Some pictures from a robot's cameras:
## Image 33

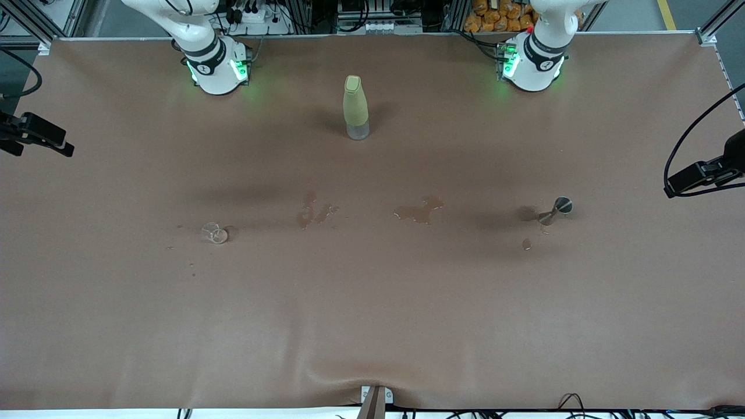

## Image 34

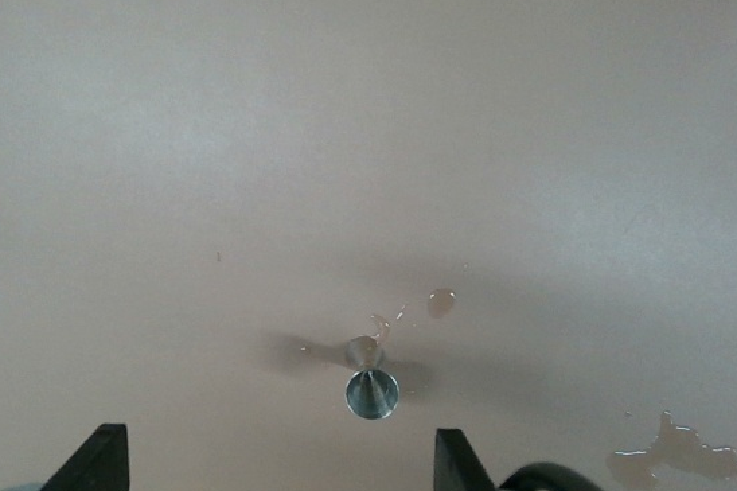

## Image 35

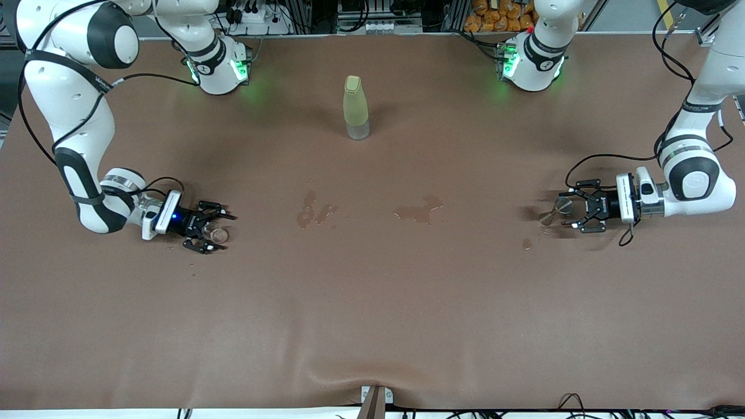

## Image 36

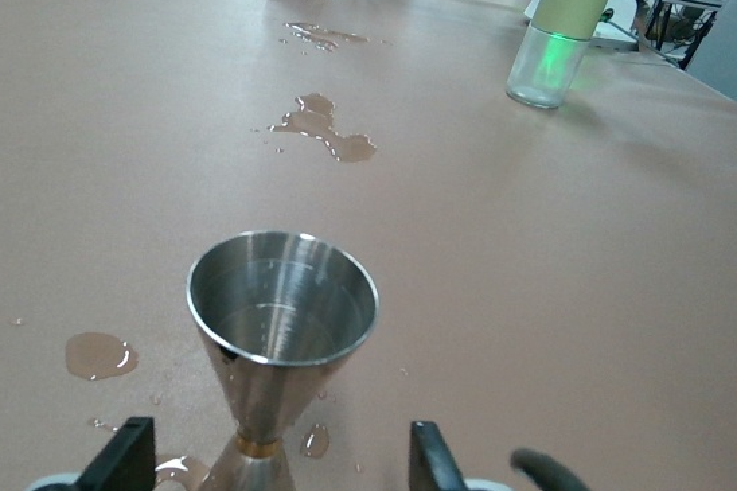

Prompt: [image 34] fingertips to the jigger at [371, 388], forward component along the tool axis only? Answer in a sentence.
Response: Along the gripper's pointing direction, the jigger at [371, 388] lies ahead of the fingertips by 31.1 cm.

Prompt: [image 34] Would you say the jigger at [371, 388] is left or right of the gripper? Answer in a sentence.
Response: For alignment with the jigger at [371, 388], the direction of travel is right.

